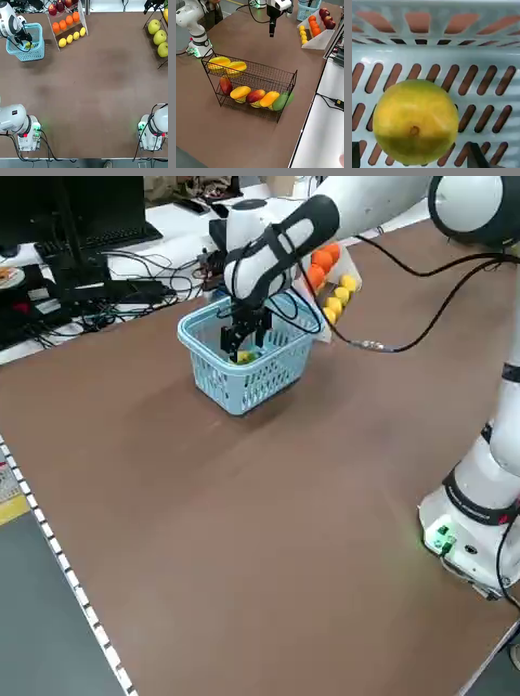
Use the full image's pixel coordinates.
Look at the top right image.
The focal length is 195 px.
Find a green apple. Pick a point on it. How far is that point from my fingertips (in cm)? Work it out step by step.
Where the fingertips would meet: at (414, 146), depth ≈ 15.6 cm
Green apple: at (416, 122), depth ≈ 16.7 cm
Ahead = object depth - fingertip depth = 16.7 - 15.6 = 1.1 cm
Right of the fingertips ≈ 0.1 cm
Down from the fingertips ≈ -1.7 cm
Straight-line distance = √(ahead² + right² + down²) = √(1.1² + 0.1² + (-1.7)²) = 2.0 cm
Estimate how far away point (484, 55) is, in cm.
22.0
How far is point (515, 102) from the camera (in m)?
0.231
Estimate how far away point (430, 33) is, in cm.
12.4
